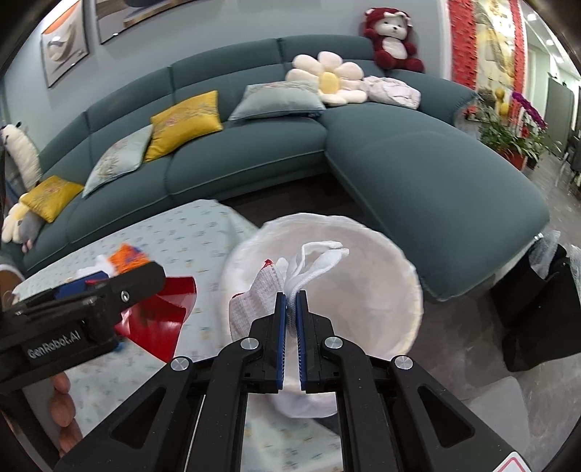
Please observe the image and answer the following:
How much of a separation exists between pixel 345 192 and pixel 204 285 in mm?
994

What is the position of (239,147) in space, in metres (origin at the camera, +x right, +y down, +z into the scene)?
(-0.209, -0.388, 0.824)

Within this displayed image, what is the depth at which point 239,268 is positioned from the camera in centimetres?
29.3

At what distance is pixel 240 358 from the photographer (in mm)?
69

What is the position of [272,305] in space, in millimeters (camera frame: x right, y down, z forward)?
(-11, 36, 130)

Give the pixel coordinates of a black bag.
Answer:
(537, 312)

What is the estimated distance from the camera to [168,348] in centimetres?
13.3

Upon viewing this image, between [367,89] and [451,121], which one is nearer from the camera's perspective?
[451,121]

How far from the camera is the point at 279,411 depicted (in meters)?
0.244

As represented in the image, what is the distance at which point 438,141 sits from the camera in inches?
24.38

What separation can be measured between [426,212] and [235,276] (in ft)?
1.396

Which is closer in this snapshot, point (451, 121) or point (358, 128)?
point (358, 128)

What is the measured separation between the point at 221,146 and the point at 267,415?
900 mm

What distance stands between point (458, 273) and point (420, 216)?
157mm

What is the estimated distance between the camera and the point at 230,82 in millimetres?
1063

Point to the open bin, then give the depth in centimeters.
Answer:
[381,275], 32.9 centimeters

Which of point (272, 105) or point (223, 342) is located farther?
point (272, 105)

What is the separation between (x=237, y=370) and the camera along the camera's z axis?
63mm

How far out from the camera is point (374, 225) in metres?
0.620
